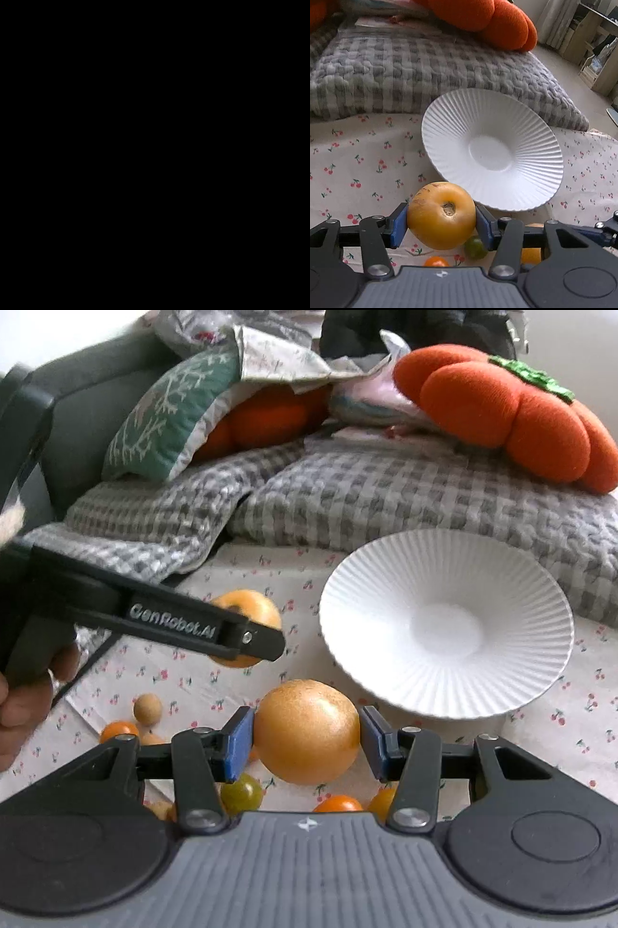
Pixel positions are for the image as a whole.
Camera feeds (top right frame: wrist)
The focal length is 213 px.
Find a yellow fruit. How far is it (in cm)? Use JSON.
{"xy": [441, 216], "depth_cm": 12.8}
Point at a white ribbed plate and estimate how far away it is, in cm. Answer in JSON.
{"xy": [454, 125], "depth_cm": 30.4}
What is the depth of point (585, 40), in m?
1.64
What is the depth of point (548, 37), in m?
1.79
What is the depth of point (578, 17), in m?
1.52
